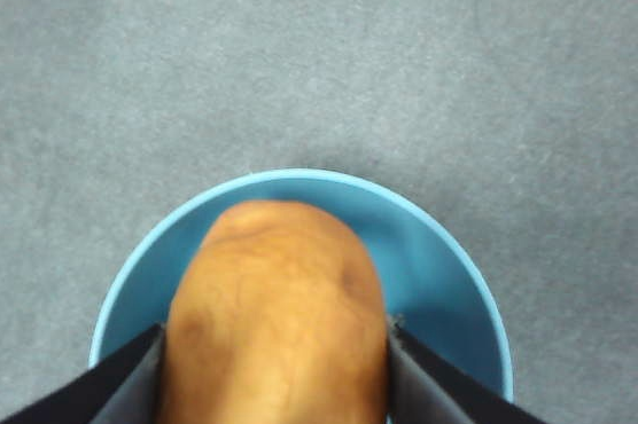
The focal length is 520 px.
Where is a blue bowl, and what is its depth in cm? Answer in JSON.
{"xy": [433, 281], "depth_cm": 16.7}
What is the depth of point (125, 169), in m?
0.220
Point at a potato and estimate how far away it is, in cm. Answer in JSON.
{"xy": [274, 370], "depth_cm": 9.3}
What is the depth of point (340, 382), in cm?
9.7
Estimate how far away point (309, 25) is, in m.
0.232
